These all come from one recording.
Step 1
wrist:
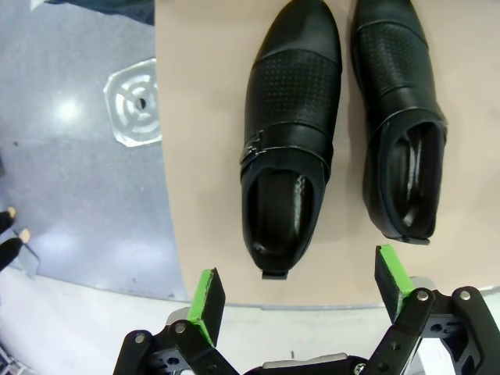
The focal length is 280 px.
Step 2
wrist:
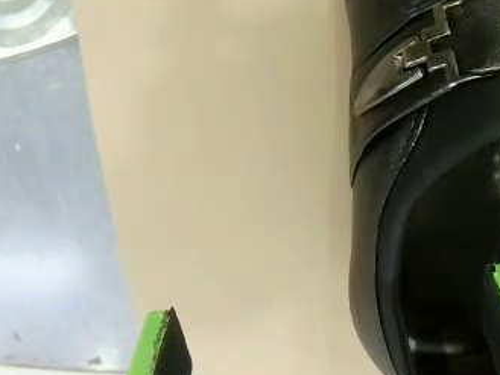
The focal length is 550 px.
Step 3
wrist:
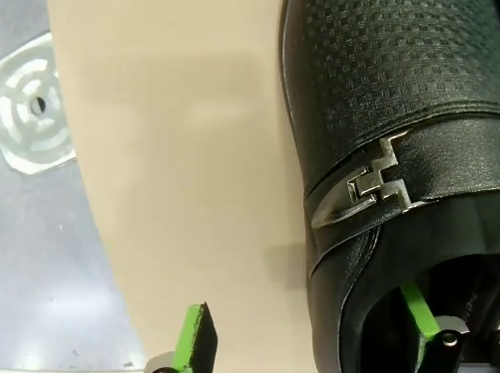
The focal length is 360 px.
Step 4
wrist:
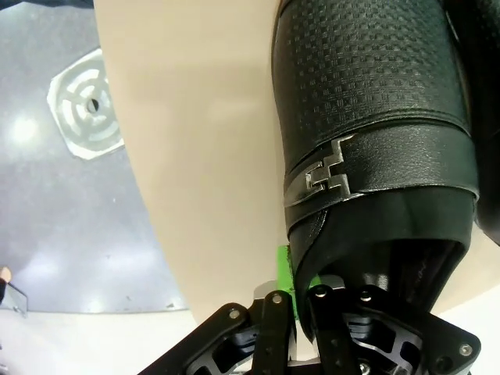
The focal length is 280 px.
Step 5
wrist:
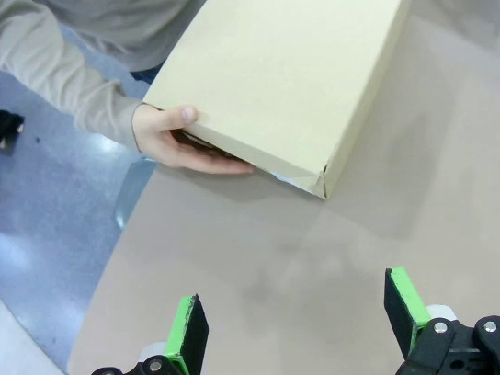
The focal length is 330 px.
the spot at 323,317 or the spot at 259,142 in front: The spot at 259,142.
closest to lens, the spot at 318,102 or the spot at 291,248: The spot at 318,102.
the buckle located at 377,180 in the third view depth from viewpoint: 10.0 cm.
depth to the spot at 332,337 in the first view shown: 161.9 cm.
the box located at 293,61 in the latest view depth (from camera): 31.7 cm.
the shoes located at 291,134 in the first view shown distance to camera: 21.6 cm.
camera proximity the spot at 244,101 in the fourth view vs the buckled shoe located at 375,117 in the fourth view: The buckled shoe located at 375,117 in the fourth view.
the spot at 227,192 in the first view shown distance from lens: 33.1 cm.
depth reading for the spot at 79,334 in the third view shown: 132.1 cm.
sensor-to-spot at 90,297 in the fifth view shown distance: 148.9 cm.
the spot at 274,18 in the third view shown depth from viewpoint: 14.9 cm.
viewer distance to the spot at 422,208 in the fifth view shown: 37.2 cm.
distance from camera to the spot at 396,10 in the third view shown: 10.1 cm.
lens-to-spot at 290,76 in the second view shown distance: 20.8 cm.
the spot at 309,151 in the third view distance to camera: 13.4 cm.
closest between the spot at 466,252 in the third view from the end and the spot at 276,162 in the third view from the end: The spot at 466,252 in the third view from the end.
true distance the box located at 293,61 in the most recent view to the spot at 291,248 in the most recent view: 21.7 cm.
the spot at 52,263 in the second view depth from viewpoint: 139.9 cm.
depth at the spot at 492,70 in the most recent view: 37.9 cm.
